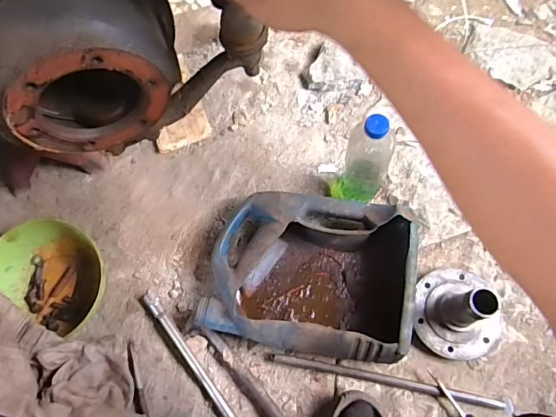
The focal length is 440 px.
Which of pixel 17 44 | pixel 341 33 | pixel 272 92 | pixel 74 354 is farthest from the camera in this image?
pixel 272 92

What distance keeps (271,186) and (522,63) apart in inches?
21.15

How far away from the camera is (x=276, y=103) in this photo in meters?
0.841

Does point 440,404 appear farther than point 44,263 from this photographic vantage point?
No

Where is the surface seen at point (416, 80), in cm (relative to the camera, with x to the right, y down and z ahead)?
(8.6, -7.9, 27.3)

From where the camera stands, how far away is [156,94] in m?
0.430

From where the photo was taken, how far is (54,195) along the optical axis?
0.805m

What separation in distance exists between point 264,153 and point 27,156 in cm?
41.2

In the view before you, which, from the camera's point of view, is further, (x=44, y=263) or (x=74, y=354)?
(x=44, y=263)

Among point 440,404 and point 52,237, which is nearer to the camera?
point 440,404

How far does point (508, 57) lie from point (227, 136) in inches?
22.14

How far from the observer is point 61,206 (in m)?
0.795

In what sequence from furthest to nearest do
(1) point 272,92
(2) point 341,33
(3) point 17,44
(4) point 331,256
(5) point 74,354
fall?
(1) point 272,92 → (4) point 331,256 → (5) point 74,354 → (3) point 17,44 → (2) point 341,33

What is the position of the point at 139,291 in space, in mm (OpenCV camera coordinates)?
(-232, 139, 738)

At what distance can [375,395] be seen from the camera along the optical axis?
654mm

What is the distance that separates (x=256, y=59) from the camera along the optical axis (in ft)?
1.569

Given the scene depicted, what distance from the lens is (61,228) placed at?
2.401 feet

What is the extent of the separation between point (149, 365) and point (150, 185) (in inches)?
12.16

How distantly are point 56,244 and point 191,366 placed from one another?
1.022 feet

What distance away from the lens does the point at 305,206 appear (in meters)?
0.717

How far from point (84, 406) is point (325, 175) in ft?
1.689

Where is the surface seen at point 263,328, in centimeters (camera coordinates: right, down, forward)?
(-2.1, 17.3, 63.6)

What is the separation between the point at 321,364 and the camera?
2.188 feet
